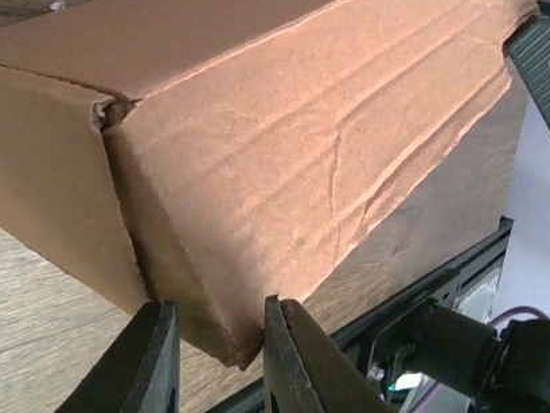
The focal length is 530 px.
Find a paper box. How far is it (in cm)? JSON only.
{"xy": [192, 139], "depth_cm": 9.0}
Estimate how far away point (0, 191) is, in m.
0.133
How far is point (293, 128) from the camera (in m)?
0.108
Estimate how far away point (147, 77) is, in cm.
8.9
